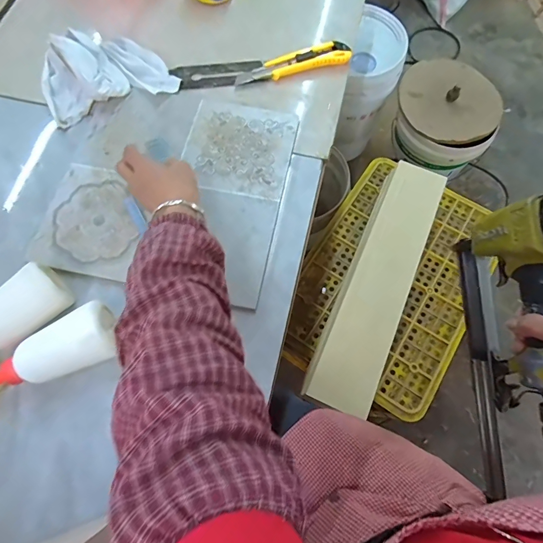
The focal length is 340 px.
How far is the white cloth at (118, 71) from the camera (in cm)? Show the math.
Edge pixels: (41, 79), (180, 79)
Real span across the line of sight ~ 20.7 cm
Apparent span = 180 - 41 = 139 px
Distance = focal length * real span / apparent span = 340 * 20.7 / 139 = 50.6 cm
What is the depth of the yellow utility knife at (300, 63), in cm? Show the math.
Edge pixels: (236, 78), (351, 49)
Real span across the line of sight ~ 18.6 cm
Apparent span = sqrt((351 - 236)**2 + (78 - 49)**2) = 119 px
Distance = focal length * real span / apparent span = 340 * 18.6 / 119 = 53.1 cm
